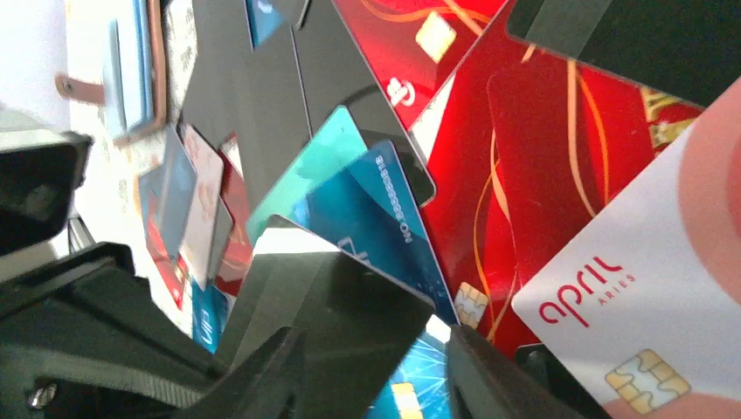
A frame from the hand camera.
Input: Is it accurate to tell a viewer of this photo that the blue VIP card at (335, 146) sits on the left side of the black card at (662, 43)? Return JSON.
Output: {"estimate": "yes"}
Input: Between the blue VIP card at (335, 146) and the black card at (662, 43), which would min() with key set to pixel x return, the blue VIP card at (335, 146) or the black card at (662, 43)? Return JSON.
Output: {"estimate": "the blue VIP card"}
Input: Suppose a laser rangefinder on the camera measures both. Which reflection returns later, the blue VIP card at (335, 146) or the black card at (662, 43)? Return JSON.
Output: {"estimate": "the blue VIP card"}
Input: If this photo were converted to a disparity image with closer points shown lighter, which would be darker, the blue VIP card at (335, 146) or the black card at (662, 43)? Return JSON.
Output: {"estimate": "the blue VIP card"}
